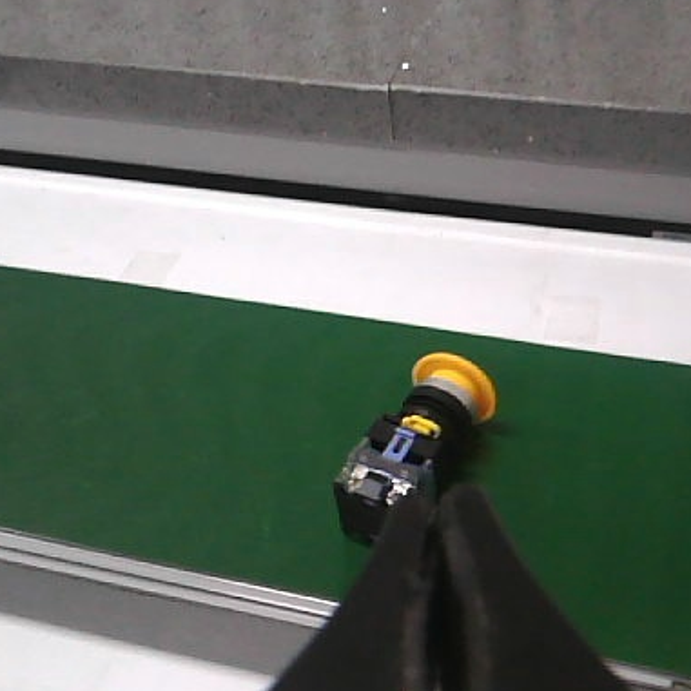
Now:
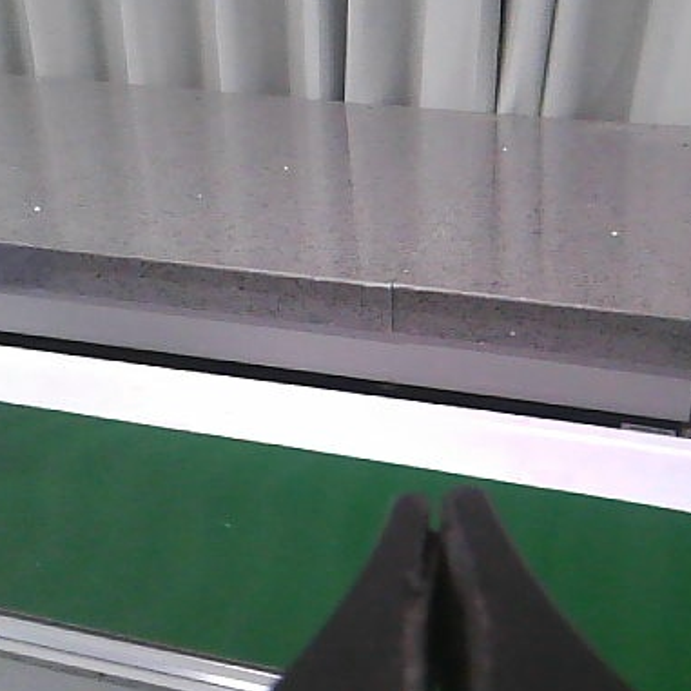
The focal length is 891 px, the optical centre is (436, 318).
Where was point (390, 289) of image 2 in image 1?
[388, 92]
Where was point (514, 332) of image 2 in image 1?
[531, 138]
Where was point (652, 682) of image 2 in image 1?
[675, 592]
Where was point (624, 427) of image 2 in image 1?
[655, 235]
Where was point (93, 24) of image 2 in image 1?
out of view
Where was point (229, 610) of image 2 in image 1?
[219, 517]
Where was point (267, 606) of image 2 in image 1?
[260, 511]
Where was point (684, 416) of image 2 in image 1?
out of view
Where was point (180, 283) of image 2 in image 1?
[150, 91]
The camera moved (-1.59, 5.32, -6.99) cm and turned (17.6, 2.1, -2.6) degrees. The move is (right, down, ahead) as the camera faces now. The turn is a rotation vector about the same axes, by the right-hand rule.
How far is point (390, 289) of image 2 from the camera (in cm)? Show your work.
Same point in image 1: (388, 92)
Lens distortion: small
Without the rotation = (388, 92) rotated by (-17.6, -2.1, 2.6) degrees = (361, 368)
Disparity in y = 368 - 289 = 79 px
Pixels from centre = 368 - 318 = 50 px
Depth = (focal length · move down - pixels from centre · move ahead) / disparity = (891 · 5.32 - 50 · (-6.99)) / 79 = (4740.12 - (-349.5)) / 79 = 5089.62 / 79 = 64.4 cm
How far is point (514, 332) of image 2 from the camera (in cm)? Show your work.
Same point in image 1: (531, 138)
Lens distortion: small
Without the rotation = (531, 138) rotated by (-17.6, -2.1, 2.6) degrees = (499, 418)
Disparity in y = 418 - 332 = 86 px
Pixels from centre = 418 - 318 = 100 px
Depth = (focal length · move down - pixels from centre · move ahead) / disparity = (891 · 5.32 - 100 · (-6.99)) / 86 = (4740.12 - (-699)) / 86 = 5439.12 / 86 = 63.2 cm
